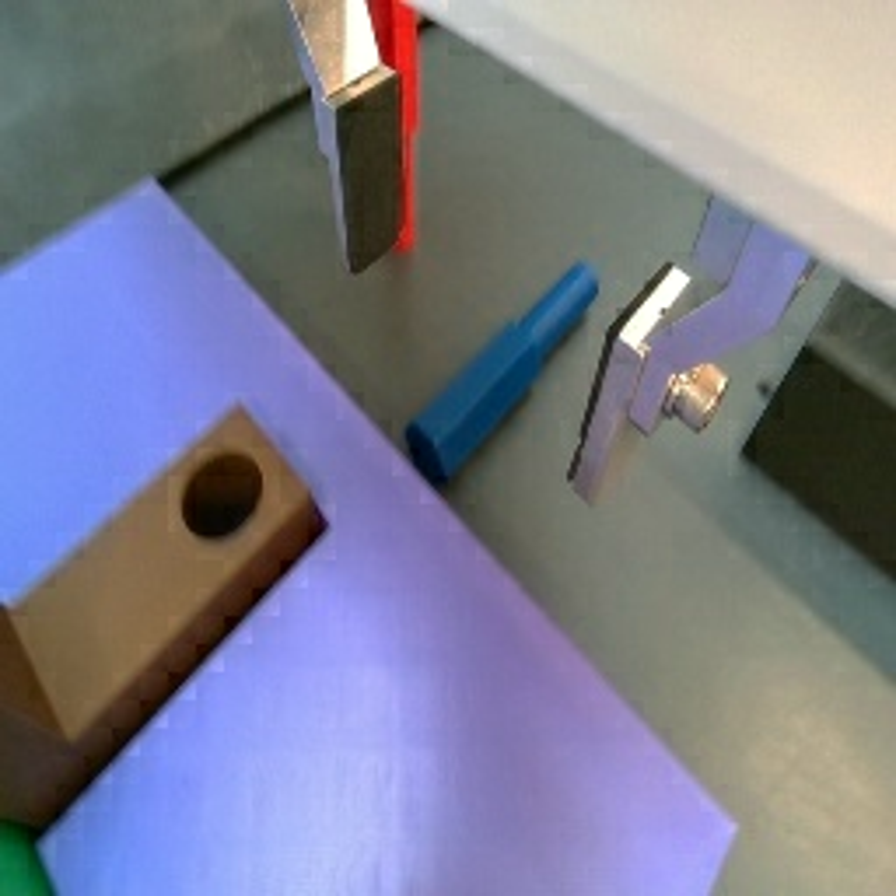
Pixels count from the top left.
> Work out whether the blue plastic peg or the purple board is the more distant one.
blue plastic peg
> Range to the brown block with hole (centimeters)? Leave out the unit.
11.3
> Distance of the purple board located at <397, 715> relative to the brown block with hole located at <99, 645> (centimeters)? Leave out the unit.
6.3
